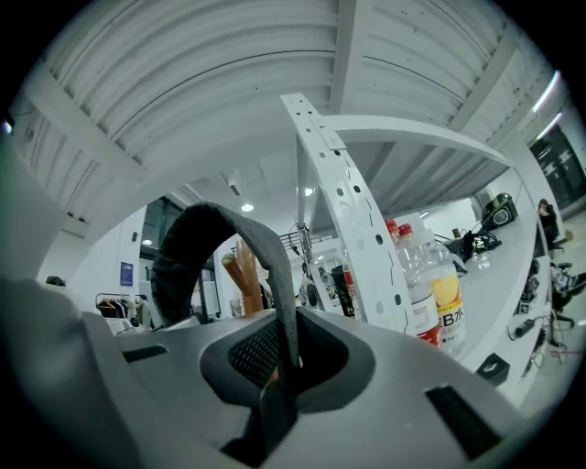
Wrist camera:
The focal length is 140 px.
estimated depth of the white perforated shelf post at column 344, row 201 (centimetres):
14
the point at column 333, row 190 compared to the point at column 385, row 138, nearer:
point at column 333, row 190
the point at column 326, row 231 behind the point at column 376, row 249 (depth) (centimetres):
60
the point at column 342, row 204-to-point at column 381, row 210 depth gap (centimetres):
54
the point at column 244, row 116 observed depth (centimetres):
86
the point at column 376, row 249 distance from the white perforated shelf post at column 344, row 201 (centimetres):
6
